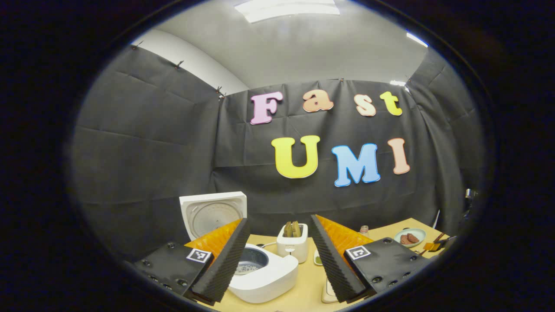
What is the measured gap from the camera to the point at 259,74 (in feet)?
8.380

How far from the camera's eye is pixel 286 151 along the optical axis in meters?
1.020

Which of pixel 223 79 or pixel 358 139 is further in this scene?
pixel 223 79

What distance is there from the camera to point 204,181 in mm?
1035

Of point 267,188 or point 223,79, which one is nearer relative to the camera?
point 267,188

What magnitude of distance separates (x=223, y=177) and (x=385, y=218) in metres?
1.380

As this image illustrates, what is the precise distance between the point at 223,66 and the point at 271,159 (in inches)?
106.42

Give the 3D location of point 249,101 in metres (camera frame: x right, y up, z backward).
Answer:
(-0.278, 0.643, -1.243)

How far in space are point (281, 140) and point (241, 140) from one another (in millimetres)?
356

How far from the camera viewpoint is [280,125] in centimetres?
109.2

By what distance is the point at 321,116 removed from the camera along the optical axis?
3.290ft

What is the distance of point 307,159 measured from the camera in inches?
37.77

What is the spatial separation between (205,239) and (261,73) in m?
3.272

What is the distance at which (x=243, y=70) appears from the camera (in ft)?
7.826

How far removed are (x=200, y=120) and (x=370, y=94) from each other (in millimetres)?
1555

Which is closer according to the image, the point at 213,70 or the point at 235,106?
the point at 235,106

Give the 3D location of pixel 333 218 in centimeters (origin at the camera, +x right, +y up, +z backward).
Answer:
(38.9, -48.0, -84.1)

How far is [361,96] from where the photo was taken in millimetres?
919

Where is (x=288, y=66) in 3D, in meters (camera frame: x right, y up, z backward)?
(0.200, 2.101, -2.190)

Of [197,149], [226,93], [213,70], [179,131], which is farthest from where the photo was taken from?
[213,70]

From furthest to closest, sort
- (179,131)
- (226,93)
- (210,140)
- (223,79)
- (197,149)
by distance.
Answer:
(223,79), (226,93), (210,140), (197,149), (179,131)

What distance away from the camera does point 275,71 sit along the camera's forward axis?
240.3cm

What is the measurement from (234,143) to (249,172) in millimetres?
331
